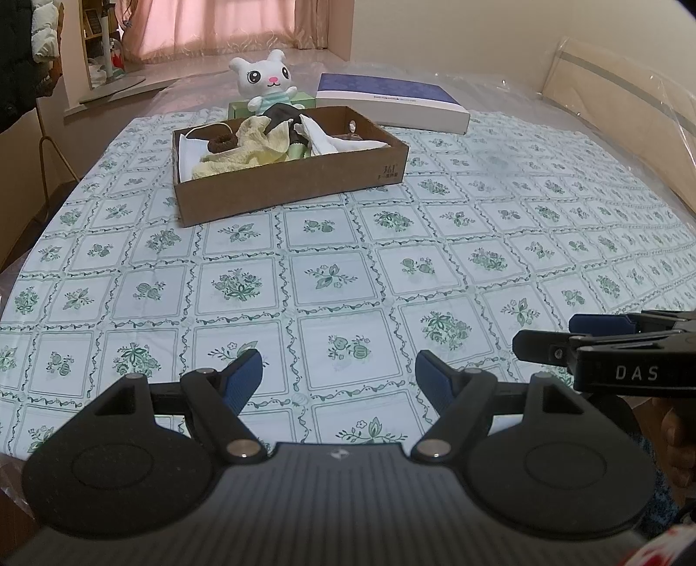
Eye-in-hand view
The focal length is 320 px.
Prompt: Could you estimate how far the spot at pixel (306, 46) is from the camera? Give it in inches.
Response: I'd say 67.5 in.

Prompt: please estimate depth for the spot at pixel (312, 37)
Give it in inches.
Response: Around 66.0 in.

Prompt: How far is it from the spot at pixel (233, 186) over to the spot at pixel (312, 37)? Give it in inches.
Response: I get 76.1 in.

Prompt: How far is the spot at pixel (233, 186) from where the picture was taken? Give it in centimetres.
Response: Somewhere near 37.6 cm.

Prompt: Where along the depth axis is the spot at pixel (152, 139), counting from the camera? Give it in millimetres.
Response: 583 mm or so.

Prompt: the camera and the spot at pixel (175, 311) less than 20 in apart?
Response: Yes.

